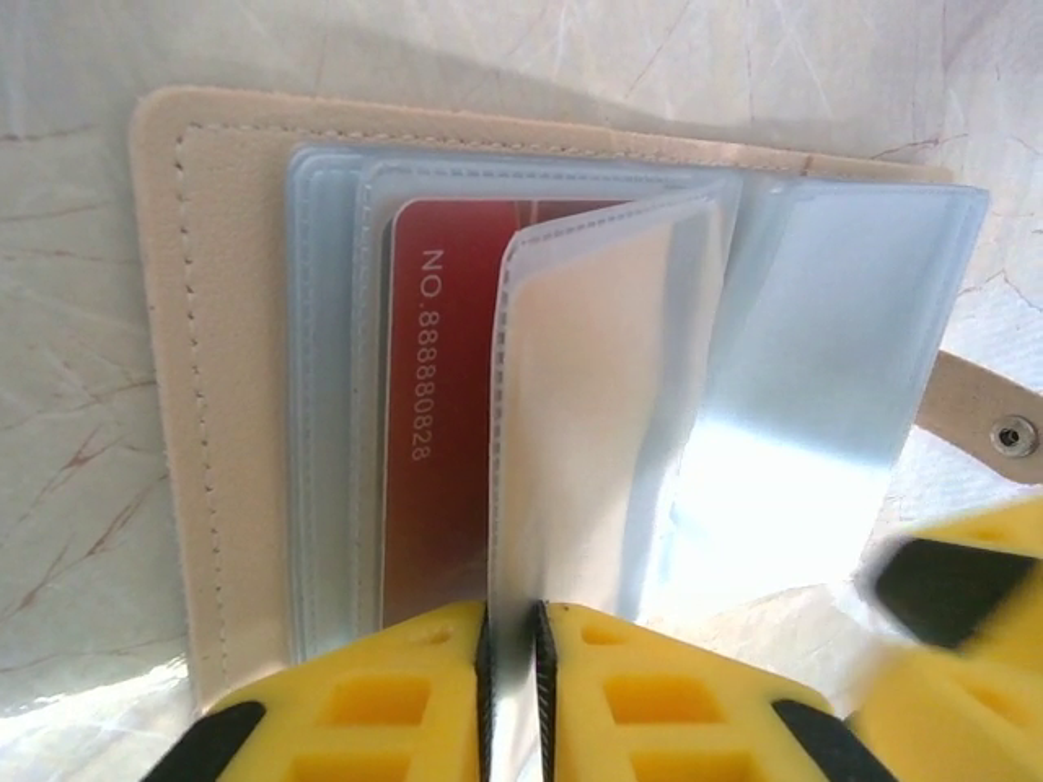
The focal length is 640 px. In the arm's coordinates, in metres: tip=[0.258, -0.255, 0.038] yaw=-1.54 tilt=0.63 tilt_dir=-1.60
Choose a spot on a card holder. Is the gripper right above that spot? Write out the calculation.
Card holder: at (230, 409)
Going straight down, the gripper lands at: (512, 629)
Error right in the image ≈ -0.027 m
Error up in the image ≈ 0.038 m
Image right, in the arm's axes = (cos(yaw), sin(yaw)) = (cos(-1.54), sin(-1.54)) = (0.031, -1.000)
Image up, in the arm's axes = (-sin(yaw), cos(yaw)) = (1.000, 0.031)
Move = error right × image right + error up × image up = -0.027 × (0.031, -1.000) + 0.038 × (1.000, 0.031) = (0.037, 0.028) m
Target = tip + move = (0.258, -0.255) + (0.037, 0.028) = (0.295, -0.227) m
Length of the move = √(0.037² + 0.028²) = 0.046 m
Lined up (within 0.02 m)? 0.046 ≥ 0.02, so no
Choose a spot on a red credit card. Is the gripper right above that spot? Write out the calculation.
Red credit card: at (432, 442)
Going straight down, the gripper lands at: (512, 629)
Error right in the image ≈ -0.005 m
Error up in the image ≈ 0.029 m
Image right, in the arm's axes = (cos(yaw), sin(yaw)) = (cos(-1.54), sin(-1.54)) = (0.031, -1.000)
Image up, in the arm's axes = (-sin(yaw), cos(yaw)) = (1.000, 0.031)
Move = error right × image right + error up × image up = -0.005 × (0.031, -1.000) + 0.029 × (1.000, 0.031) = (0.029, 0.006) m
Target = tip + move = (0.258, -0.255) + (0.029, 0.006) = (0.287, -0.249) m
Length of the move = √(0.029² + 0.006²) = 0.030 m
Lined up (within 0.02 m)? 0.030 ≥ 0.02, so no
